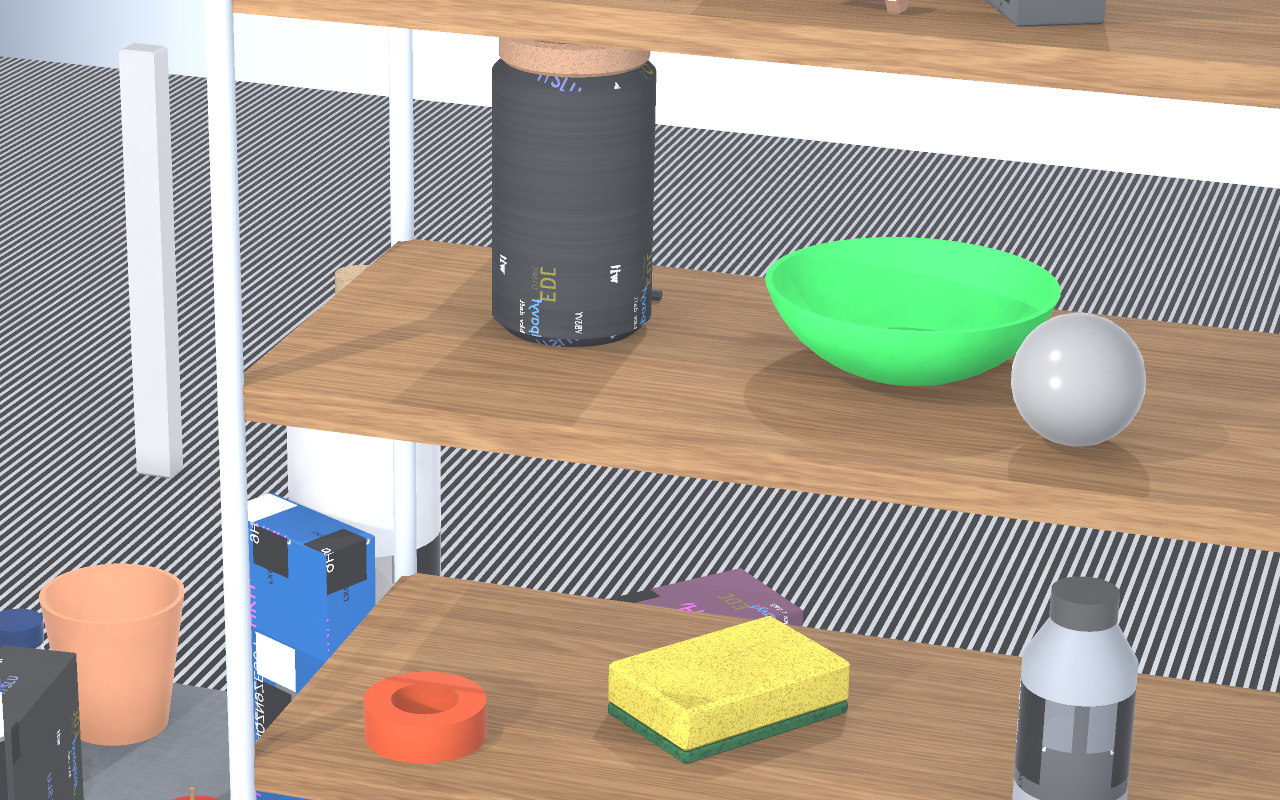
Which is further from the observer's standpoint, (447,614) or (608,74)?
(447,614)

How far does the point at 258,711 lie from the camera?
1.779 metres

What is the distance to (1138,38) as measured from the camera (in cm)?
122.8

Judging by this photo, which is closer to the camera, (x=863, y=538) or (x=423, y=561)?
(x=423, y=561)

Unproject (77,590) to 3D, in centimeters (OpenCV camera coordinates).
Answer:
(-34.5, 11.7, 190.1)

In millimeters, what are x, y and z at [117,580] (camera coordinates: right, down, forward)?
(-322, 111, 1910)

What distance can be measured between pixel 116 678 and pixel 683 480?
9.004ft

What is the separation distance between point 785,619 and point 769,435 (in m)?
0.422

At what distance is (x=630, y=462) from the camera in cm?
132.7

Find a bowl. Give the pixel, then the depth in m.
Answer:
(911, 301), 1.449 m

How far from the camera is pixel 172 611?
6.086 ft

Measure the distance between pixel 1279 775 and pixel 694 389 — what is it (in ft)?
1.091

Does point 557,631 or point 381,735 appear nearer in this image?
point 381,735

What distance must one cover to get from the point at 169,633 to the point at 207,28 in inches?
25.07

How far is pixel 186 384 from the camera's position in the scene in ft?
16.069

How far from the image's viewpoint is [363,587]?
68.02 inches

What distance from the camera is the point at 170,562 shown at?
13.977 feet

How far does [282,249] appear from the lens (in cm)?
553.4
